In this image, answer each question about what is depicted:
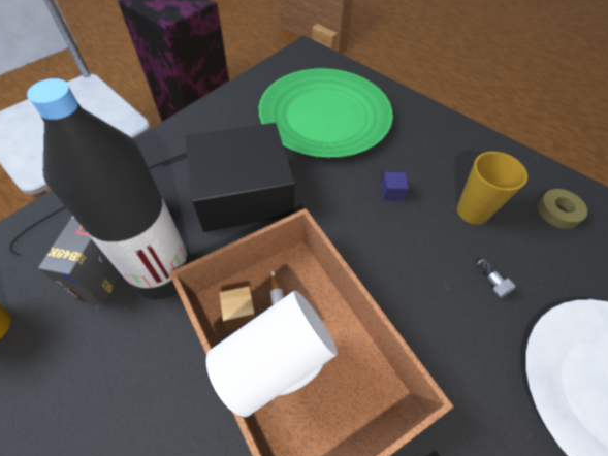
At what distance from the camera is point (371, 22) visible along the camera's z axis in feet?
8.47

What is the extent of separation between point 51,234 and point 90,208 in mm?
303

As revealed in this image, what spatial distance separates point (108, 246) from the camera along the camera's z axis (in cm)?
41.1

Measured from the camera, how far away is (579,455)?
424mm

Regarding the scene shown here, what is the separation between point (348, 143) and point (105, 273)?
0.46 metres

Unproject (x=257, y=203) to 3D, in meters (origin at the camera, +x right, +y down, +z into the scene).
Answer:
(-0.070, -0.037, 0.570)

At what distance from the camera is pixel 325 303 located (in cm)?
53.2

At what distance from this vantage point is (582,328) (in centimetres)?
51.4

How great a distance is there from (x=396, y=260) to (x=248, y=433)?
322 mm

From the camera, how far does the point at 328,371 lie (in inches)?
18.92

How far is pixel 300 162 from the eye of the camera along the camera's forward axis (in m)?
0.69

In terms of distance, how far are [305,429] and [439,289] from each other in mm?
269

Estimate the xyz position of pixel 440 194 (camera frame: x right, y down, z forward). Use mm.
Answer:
(236, -58, 652)

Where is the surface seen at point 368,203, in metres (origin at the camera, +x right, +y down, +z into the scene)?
(0.109, -0.041, 0.637)

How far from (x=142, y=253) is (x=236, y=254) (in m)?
0.12

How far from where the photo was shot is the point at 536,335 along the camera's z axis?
0.50 meters

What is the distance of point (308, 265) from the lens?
56.5cm

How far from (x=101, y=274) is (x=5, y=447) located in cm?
21.3

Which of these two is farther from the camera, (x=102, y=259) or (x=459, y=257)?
(x=459, y=257)

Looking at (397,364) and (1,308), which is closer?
(397,364)

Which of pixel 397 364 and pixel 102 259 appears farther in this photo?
pixel 102 259
